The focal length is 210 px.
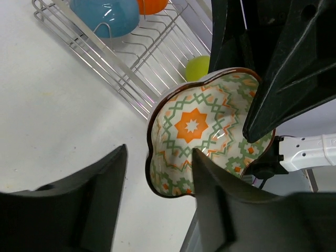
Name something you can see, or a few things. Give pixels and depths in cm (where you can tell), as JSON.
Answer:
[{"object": "wire rack", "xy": [131, 68]}, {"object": "blue bowl", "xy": [104, 16], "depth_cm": 31.2}]

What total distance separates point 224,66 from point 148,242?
0.335 m

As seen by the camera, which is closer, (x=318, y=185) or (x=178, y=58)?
(x=178, y=58)

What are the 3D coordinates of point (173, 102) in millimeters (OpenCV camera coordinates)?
(4, -15, 123)

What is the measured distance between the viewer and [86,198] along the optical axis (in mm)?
79

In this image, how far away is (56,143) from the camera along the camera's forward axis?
0.311 m

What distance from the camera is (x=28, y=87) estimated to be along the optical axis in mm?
305

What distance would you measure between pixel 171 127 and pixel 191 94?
2.4 centimetres

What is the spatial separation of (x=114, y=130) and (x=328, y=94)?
1.037ft

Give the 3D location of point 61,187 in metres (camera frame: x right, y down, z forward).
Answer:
(-0.039, 0.022, 0.075)

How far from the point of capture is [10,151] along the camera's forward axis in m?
0.274

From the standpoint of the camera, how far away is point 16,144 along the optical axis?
280mm

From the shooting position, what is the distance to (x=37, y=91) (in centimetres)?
31.1

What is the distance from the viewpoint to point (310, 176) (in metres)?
0.920

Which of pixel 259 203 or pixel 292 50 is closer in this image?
pixel 259 203

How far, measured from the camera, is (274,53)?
0.124 m

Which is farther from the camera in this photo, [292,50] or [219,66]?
[219,66]

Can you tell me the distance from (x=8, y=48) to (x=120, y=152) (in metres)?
0.296
